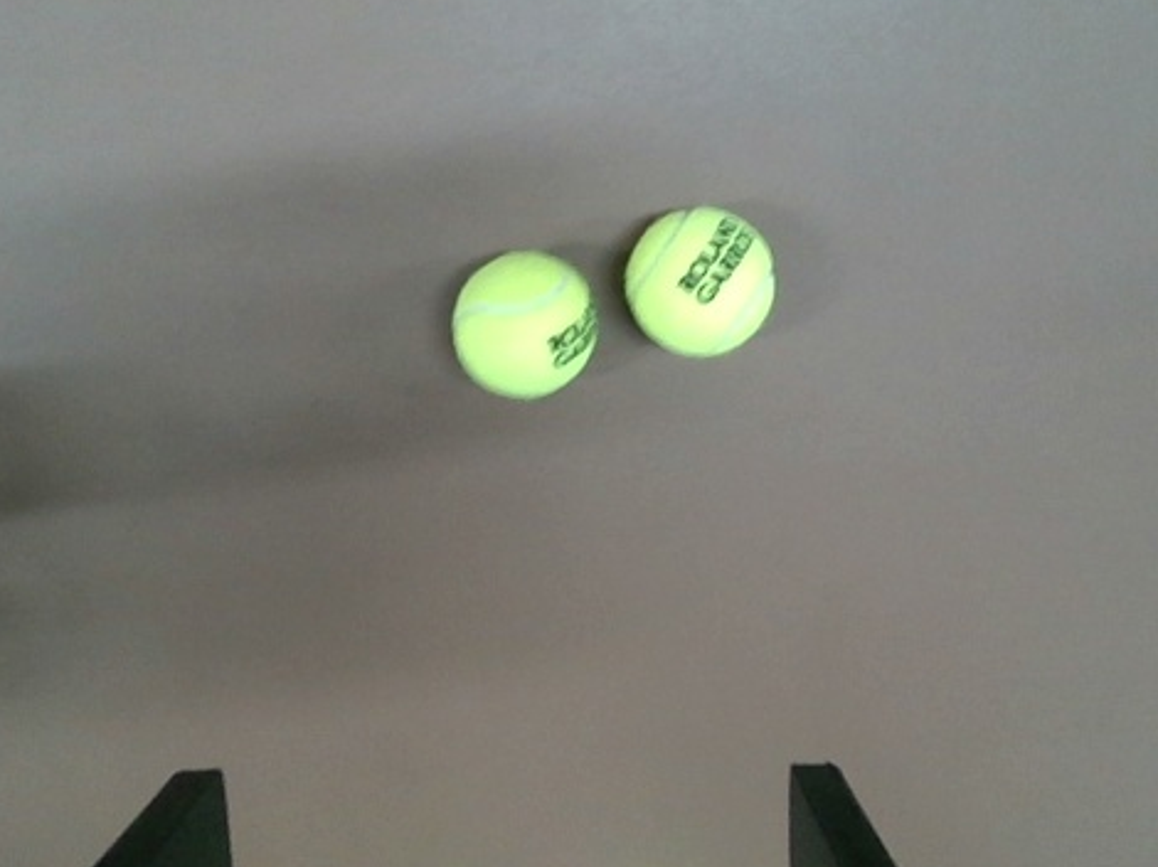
How wide must the gripper open to fit around the tennis ball near x=526, y=323?
66 millimetres wide.
How far away from the viewer does the tennis ball near x=526, y=323 sit?
The depth is 428 millimetres.
